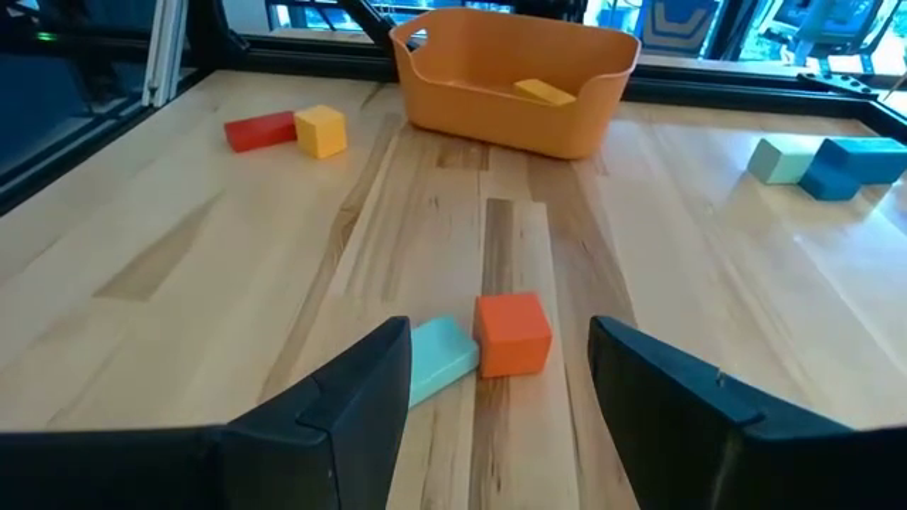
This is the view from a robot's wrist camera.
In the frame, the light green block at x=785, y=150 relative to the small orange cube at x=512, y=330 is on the right.
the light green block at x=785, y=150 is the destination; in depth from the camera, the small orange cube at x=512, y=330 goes farther
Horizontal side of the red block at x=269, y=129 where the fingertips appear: right
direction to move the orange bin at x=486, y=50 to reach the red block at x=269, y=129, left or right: left
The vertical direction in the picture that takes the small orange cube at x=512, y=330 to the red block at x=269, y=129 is up.
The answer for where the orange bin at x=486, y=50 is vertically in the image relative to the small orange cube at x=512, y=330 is up.
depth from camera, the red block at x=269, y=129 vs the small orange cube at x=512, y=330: farther
